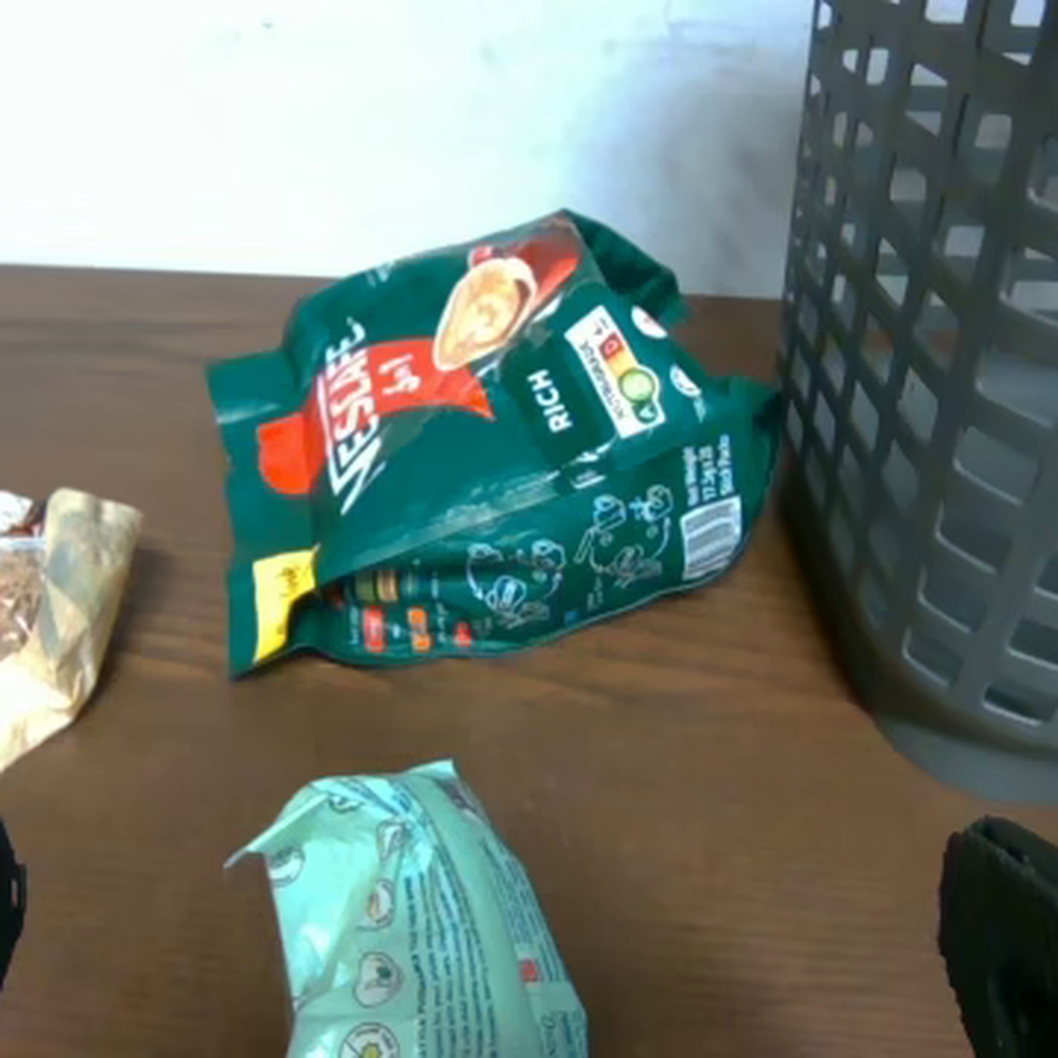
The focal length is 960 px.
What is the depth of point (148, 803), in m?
0.29
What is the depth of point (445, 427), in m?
0.33
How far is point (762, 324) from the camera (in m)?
0.57
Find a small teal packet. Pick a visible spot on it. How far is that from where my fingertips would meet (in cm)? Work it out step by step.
Where the fingertips would meet: at (467, 867), depth ≈ 9.5 cm
Small teal packet: at (427, 974), depth ≈ 20.1 cm
Forward = object depth − fingertip depth = 20.1 − 9.5 = 10.6 cm
Right of the fingertips ≈ -0.9 cm
Down from the fingertips ≈ 6.0 cm
Total distance = √(forward² + right² + down²) = √(10.6² + (-0.9)² + 6.0²) = 12.2 cm
